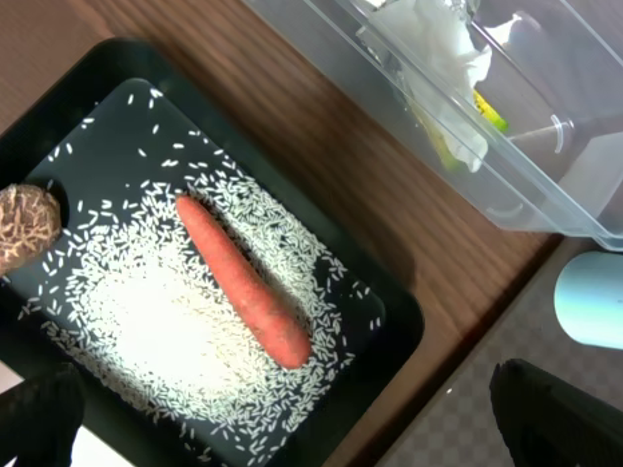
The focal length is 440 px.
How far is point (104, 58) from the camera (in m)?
0.258
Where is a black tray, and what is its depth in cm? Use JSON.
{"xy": [120, 60], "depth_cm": 27.0}
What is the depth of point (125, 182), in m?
0.288
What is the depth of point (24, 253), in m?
0.259
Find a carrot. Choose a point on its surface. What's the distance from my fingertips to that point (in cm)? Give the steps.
Where the fingertips would meet: pixel (283, 385), depth ~ 9.5 cm
Carrot: pixel (266, 316), depth ~ 27.7 cm
Forward = object depth - fingertip depth = 27.7 - 9.5 = 18.2 cm
Right of the fingertips ~ -1.3 cm
Down from the fingertips ~ 2.0 cm
Distance = sqrt(forward**2 + right**2 + down**2) = sqrt(18.2**2 + (-1.3)**2 + 2.0**2) = 18.4 cm
